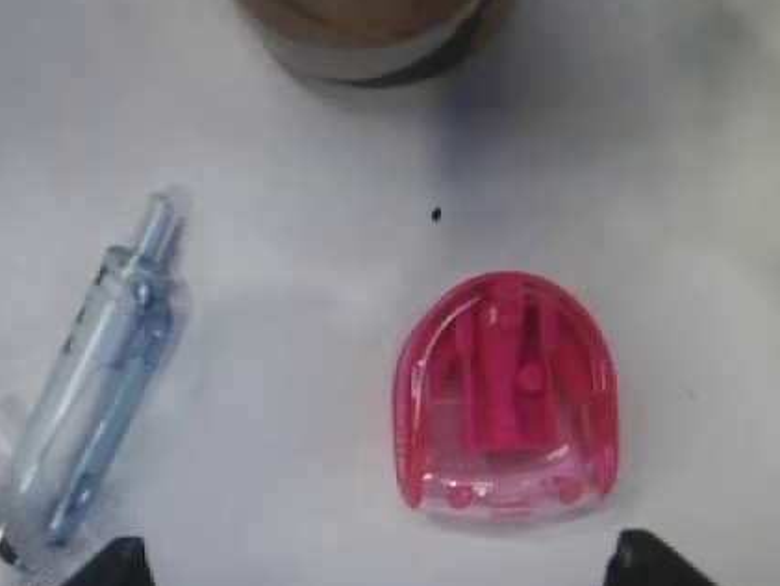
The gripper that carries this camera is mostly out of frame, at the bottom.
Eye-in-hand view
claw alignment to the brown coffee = Left: 0.000 m, then up: 0.064 m.
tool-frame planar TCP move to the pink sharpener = Right: 0.022 m, then up: 0.002 m.
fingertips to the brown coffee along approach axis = 0.050 m.
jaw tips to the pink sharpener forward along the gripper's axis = 0.033 m.
